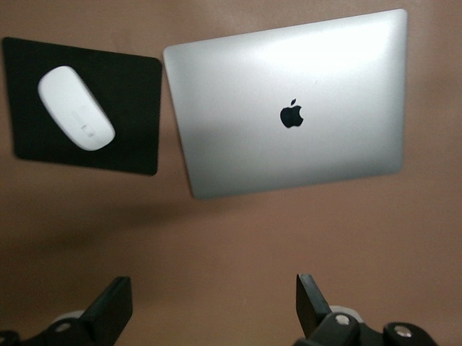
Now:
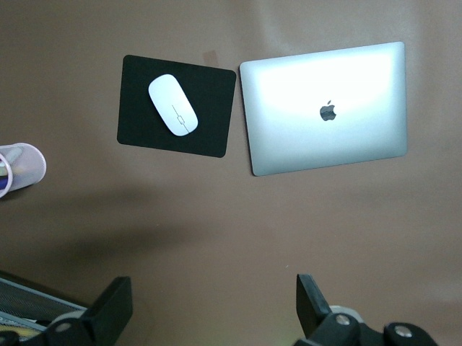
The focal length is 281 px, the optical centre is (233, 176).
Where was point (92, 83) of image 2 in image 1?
out of view
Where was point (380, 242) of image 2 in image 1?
[360, 277]
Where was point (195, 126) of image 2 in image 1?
[112, 137]
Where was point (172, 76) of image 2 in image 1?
[70, 68]
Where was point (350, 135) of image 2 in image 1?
[323, 146]
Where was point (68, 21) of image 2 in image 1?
out of view
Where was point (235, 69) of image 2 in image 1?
[159, 56]
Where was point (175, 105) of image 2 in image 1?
[77, 111]
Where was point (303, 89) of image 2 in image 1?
[256, 84]
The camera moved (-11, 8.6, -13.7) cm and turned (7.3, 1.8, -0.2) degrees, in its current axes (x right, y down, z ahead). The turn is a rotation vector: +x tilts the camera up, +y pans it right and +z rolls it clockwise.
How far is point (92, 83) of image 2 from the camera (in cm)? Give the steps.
In image 1: out of view, so can't triangulate
Depth by eye ≈ 50.6 cm
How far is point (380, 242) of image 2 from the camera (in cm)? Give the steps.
In image 1: (360, 277)
Lens distortion: small
Without the rotation = (360, 277) rotated by (-7.3, -1.8, 0.2) degrees = (356, 318)
Parallax in y = 318 - 242 = 76 px
Pixels from centre = 318 - 176 = 142 px
Depth = (focal length * move down - pixels from centre * move ahead) / parallax = (281 * 8.6 - 142 * (-13.7)) / 76 = (2416.6 - (-1945.4)) / 76 = 4362 / 76 = 57.4 cm
